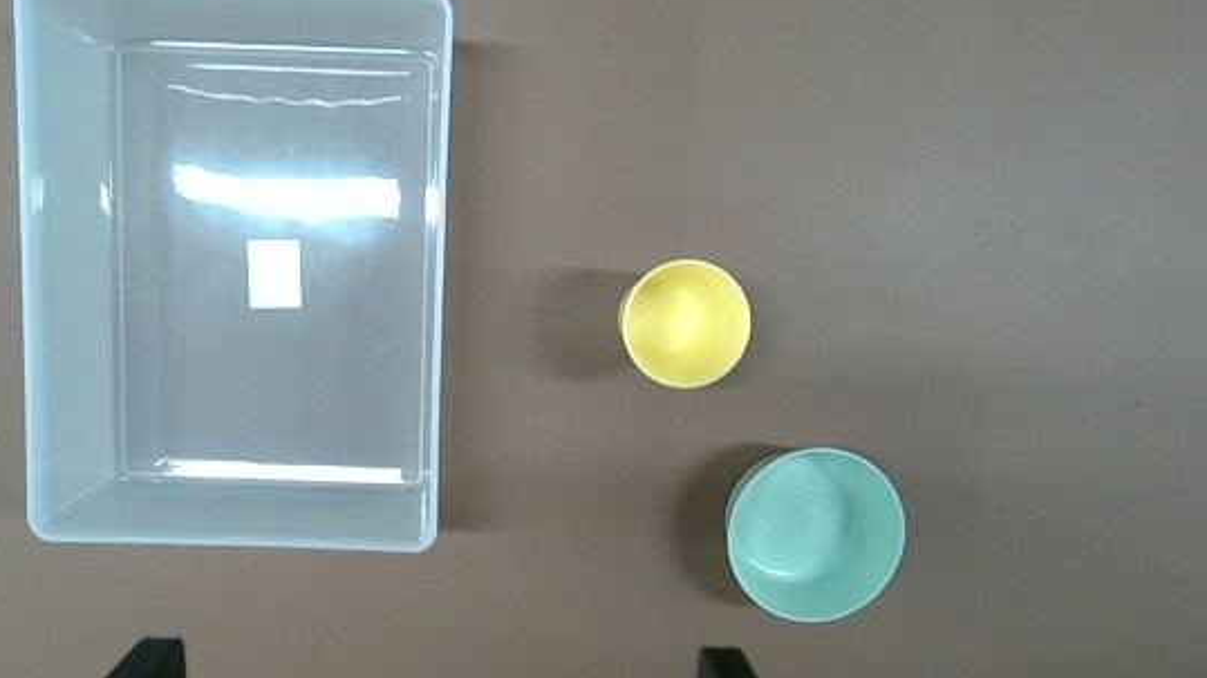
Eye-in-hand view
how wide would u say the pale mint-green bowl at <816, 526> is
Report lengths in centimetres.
11.5 cm

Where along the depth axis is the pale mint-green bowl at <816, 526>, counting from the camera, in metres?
0.618 m

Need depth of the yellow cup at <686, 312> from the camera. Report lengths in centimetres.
59.3 cm

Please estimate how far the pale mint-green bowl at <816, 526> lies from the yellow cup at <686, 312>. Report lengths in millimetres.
183 mm

